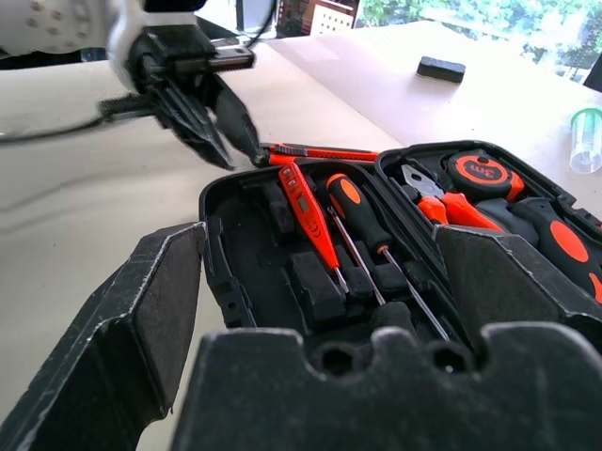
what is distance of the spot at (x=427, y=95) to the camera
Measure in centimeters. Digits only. 51.5
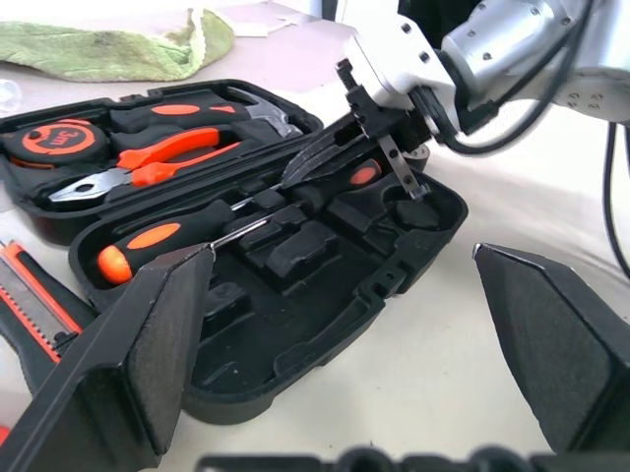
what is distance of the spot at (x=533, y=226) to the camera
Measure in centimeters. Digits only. 32.5
